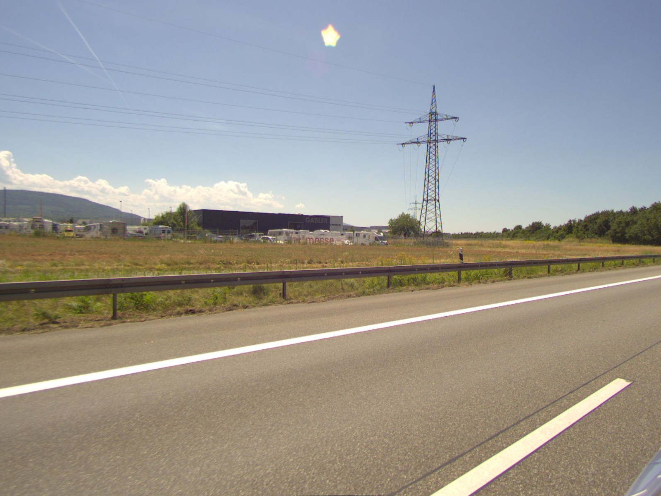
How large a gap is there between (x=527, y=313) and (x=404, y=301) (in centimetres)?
294

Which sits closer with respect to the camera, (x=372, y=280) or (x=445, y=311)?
(x=445, y=311)

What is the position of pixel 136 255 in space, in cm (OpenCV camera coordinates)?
(-823, 30, 1779)

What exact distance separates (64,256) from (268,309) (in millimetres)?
11298

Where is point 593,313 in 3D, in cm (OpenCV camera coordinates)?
(558, 134, 850)

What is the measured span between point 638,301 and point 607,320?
3.62 metres

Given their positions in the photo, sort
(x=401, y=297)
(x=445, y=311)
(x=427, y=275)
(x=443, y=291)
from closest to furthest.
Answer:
1. (x=445, y=311)
2. (x=401, y=297)
3. (x=443, y=291)
4. (x=427, y=275)

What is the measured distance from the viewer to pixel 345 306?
9555mm

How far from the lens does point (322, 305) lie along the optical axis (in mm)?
9845

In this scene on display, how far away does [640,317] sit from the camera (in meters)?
8.00

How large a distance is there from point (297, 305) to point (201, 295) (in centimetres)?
325

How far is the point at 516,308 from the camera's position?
9219 millimetres

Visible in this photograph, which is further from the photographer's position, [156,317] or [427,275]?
[427,275]

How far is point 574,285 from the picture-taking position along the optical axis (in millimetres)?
13972

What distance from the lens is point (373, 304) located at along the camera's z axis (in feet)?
32.2

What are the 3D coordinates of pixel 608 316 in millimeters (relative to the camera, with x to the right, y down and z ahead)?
(5657, 1344, 8138)

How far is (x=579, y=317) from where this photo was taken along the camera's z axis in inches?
319

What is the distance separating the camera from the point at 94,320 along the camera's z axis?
25.4ft

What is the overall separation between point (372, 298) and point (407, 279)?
5865 millimetres

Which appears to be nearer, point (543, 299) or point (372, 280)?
point (543, 299)

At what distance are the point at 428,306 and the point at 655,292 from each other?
7.99 meters

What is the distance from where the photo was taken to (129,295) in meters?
10.1

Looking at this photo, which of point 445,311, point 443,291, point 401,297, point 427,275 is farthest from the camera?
point 427,275
